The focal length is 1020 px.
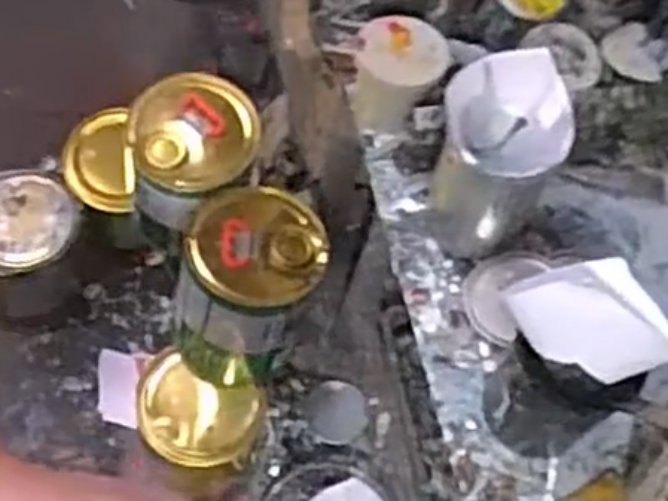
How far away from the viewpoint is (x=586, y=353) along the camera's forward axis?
33.52 inches

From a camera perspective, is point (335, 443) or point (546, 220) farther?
point (335, 443)

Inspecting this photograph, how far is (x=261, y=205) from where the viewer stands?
4.144 ft

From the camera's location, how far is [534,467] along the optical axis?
3.194ft

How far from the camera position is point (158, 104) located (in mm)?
1295

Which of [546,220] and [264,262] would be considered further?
[264,262]

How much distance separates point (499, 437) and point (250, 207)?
1.458 ft

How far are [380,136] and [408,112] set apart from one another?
4.2 cm

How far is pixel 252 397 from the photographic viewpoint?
140.4cm

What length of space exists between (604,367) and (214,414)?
2.197 ft

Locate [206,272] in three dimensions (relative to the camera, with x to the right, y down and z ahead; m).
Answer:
(-0.148, 0.026, 1.175)

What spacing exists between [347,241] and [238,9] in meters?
0.522

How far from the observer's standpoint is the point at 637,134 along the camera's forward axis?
120.3 cm

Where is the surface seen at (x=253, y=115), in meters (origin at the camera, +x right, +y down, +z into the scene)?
(-0.100, -0.168, 1.260)

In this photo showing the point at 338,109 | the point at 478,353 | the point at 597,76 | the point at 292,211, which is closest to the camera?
the point at 478,353

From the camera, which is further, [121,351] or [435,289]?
[121,351]

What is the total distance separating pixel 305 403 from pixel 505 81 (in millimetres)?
772

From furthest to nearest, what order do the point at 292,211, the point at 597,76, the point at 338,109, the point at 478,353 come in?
the point at 338,109 → the point at 292,211 → the point at 597,76 → the point at 478,353

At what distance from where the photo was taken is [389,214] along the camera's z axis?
3.637 ft

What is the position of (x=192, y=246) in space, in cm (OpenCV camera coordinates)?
(-16.3, -0.5, 116.9)

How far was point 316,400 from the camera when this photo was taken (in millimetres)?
1619

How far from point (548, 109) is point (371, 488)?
696 mm

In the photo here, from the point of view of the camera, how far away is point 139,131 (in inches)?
51.08
